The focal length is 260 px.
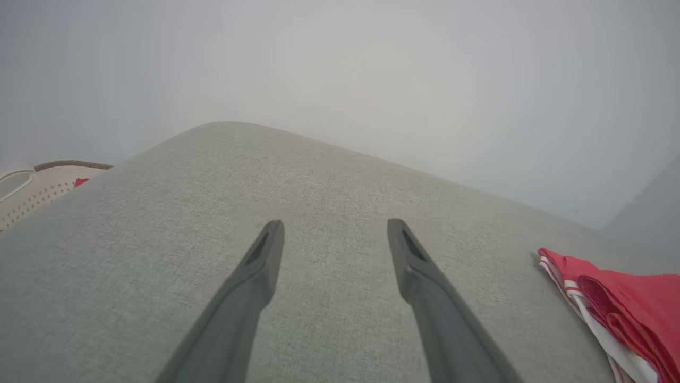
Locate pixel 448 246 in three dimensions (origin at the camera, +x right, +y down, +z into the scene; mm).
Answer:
(118, 46, 284)

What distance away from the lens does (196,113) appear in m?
0.689

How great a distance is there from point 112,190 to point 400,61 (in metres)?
0.546

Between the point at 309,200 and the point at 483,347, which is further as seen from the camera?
the point at 309,200

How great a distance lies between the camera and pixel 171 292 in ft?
0.613

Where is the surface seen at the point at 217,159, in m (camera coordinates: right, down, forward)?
(-0.162, -0.059, 0.341)

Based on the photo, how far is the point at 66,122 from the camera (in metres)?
0.656

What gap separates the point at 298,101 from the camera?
24.73 inches

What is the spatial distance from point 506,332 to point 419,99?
505 millimetres

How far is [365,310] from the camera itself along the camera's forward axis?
0.205 m

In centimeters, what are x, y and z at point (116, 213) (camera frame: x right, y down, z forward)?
(-21.2, 0.9, 23.8)

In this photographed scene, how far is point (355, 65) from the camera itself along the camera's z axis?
22.25 inches

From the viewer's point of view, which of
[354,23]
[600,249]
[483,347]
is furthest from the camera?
[354,23]

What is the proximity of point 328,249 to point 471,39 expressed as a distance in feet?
1.727

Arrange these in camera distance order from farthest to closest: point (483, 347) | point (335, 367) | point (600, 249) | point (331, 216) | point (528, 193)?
1. point (528, 193)
2. point (600, 249)
3. point (331, 216)
4. point (335, 367)
5. point (483, 347)

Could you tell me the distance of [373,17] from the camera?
0.511 metres

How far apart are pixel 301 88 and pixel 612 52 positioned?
2.101ft

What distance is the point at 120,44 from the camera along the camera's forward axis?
61.8cm

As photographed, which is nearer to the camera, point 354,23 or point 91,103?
point 354,23

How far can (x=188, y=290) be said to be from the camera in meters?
0.190

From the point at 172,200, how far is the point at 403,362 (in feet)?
0.850

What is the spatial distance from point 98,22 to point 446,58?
0.831 meters
